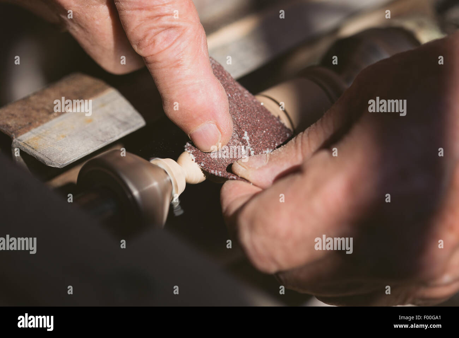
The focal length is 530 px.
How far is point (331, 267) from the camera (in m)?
0.156
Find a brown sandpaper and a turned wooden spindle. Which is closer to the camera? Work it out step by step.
Brown sandpaper: pixel (244, 130), depth ≈ 18.8 cm
Turned wooden spindle: pixel (274, 99), depth ≈ 21.2 cm
Compare the depths: 18.8 < 21.2
Answer: brown sandpaper
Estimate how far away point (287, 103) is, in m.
0.211
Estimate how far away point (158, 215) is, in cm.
16.5
